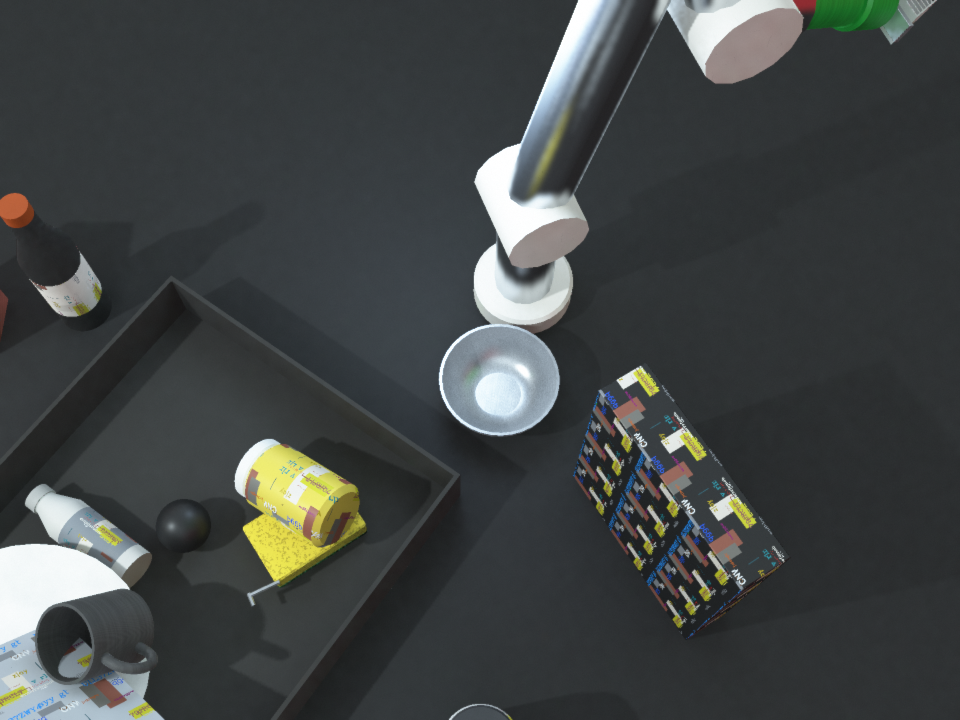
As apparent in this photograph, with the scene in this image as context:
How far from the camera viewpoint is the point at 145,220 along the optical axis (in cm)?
135.7

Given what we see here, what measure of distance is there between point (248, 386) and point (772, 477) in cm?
60.1

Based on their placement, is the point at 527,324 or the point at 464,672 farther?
the point at 527,324

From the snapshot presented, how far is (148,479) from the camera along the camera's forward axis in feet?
4.015

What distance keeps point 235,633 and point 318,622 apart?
0.285 ft

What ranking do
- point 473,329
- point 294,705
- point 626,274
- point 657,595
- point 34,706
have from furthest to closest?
point 626,274 → point 473,329 → point 657,595 → point 294,705 → point 34,706

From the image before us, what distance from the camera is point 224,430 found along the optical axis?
1.248 m

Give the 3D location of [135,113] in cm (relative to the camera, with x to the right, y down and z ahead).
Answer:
(-44.1, -31.6, 141.9)

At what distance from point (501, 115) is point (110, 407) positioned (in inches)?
23.72

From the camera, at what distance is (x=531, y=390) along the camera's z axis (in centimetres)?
126.7

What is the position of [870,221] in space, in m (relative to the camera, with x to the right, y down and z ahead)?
(0.482, -0.171, 1.368)

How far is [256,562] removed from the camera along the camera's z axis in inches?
46.81

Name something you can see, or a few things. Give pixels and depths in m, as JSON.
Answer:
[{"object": "mug", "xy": [110, 633], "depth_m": 1.025}, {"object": "ball", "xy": [183, 525], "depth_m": 1.148}]

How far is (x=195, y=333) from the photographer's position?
4.247 feet

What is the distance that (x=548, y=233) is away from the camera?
110.5cm

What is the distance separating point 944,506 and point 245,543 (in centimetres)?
76.8

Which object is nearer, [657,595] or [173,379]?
[657,595]

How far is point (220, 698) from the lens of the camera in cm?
113.3
